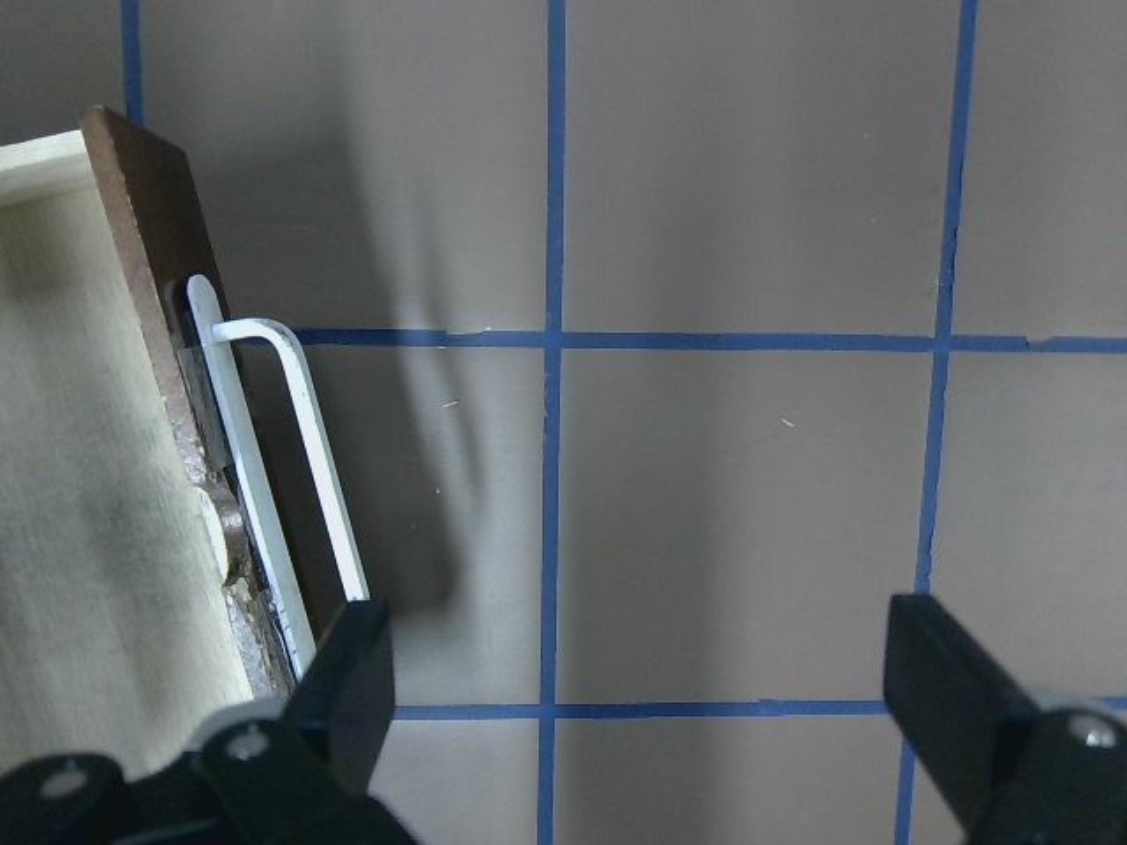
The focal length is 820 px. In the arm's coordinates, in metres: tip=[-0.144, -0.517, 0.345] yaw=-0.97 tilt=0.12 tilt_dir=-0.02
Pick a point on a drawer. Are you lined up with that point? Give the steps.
Drawer: pixel (88, 527)
Going straight down, the gripper lands at: (571, 421)
Gap right in the picture ≈ -0.229 m
Gap up in the picture ≈ -0.033 m
Picture right, in the arm's axes = (cos(yaw), sin(yaw)) = (cos(-0.97), sin(-0.97)) = (0.565, -0.825)
Picture up, in the arm's axes = (-sin(yaw), cos(yaw)) = (0.825, 0.565)
Move = gap right × picture right + gap up × picture up = -0.229 × (0.565, -0.825) + (-0.033) × (0.825, 0.565) = (-0.157, 0.170) m
New position = tip + move = (-0.144, -0.517) + (-0.157, 0.170) = (-0.301, -0.347) m
Distance to move = √((-0.157)² + 0.170²) = 0.231 m
Lined up (within 0.02 m)? 0.231 ≥ 0.02, so no
